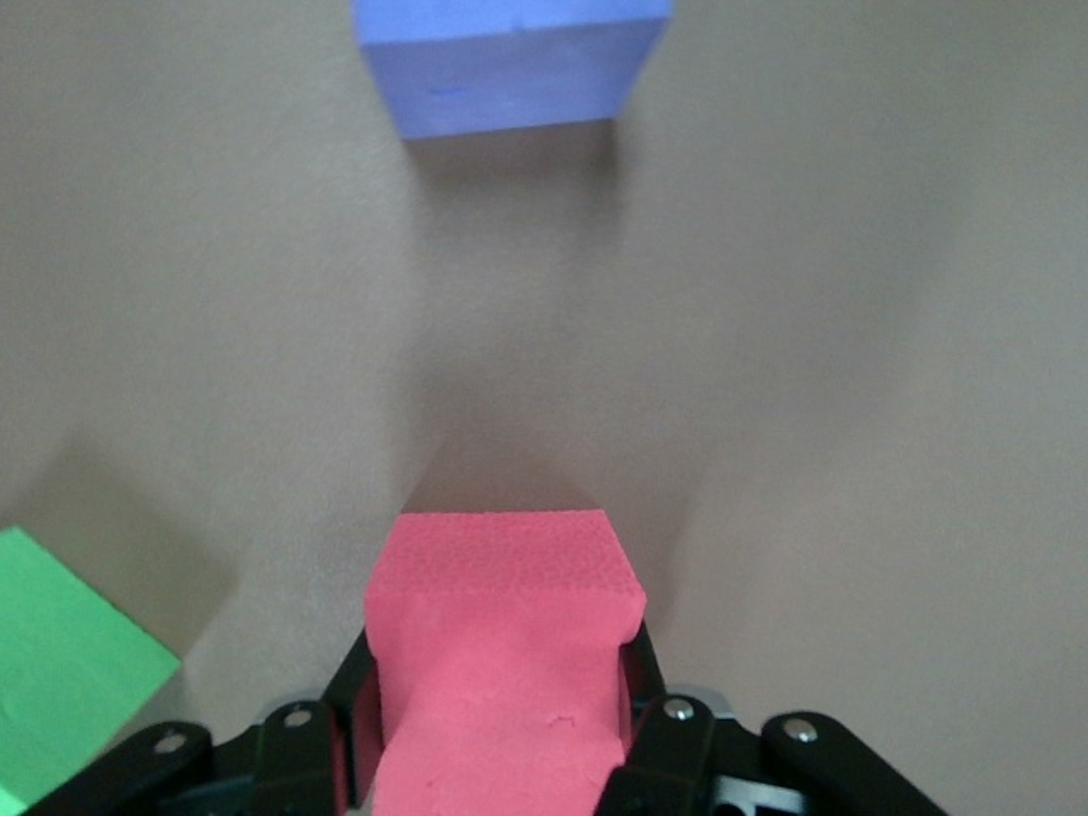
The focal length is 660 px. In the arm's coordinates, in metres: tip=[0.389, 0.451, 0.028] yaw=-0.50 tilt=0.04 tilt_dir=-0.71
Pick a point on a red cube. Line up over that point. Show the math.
Red cube: pixel (497, 655)
Spot straight below the gripper: (504, 650)
Gap right in the image: about -0.001 m
Gap up in the image: about 0.012 m
Image right, in the arm's axes = (cos(yaw), sin(yaw)) = (cos(-0.50), sin(-0.50)) = (0.878, -0.479)
Image up, in the arm's axes = (-sin(yaw), cos(yaw)) = (0.479, 0.878)
Move = gap right * image right + gap up * image up = -0.001 * (0.878, -0.479) + 0.012 * (0.479, 0.878) = (0.005, 0.011) m
Target = tip + move = (0.389, 0.451) + (0.005, 0.011) = (0.394, 0.462) m
Length of the move = sqrt(0.005^2 + 0.011^2) = 0.012 m
Lined up already (within 0.02 m)? 0.012 < 0.02, so yes
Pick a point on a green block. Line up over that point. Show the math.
Green block: pixel (60, 680)
Spot straight below the gripper: (504, 650)
Gap right in the image: about -0.103 m
Gap up in the image: about -0.001 m
Image right, in the arm's axes = (cos(yaw), sin(yaw)) = (cos(-0.50), sin(-0.50)) = (0.878, -0.479)
Image up, in the arm's axes = (-sin(yaw), cos(yaw)) = (0.479, 0.878)
Move = gap right * image right + gap up * image up = -0.103 * (0.878, -0.479) + (-0.001) * (0.479, 0.878) = (-0.091, 0.048) m
Target = tip + move = (0.389, 0.451) + (-0.091, 0.048) = (0.298, 0.499) m
Length of the move = sqrt((-0.091)^2 + 0.048^2) = 0.103 m
Lined up already (within 0.02 m)? 0.103 >= 0.02, so no
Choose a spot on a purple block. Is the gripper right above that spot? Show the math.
Purple block: pixel (510, 60)
Spot straight below the gripper: (504, 650)
Gap right in the image: about 0.004 m
Gap up in the image: about 0.136 m
Image right, in the arm's axes = (cos(yaw), sin(yaw)) = (cos(-0.50), sin(-0.50)) = (0.878, -0.479)
Image up, in the arm's axes = (-sin(yaw), cos(yaw)) = (0.479, 0.878)
Move = gap right * image right + gap up * image up = 0.004 * (0.878, -0.479) + 0.136 * (0.479, 0.878) = (0.069, 0.117) m
Target = tip + move = (0.389, 0.451) + (0.069, 0.117) = (0.458, 0.568) m
Length of the move = sqrt(0.069^2 + 0.117^2) = 0.136 m
Lined up (within 0.02 m)? 0.136 >= 0.02, so no
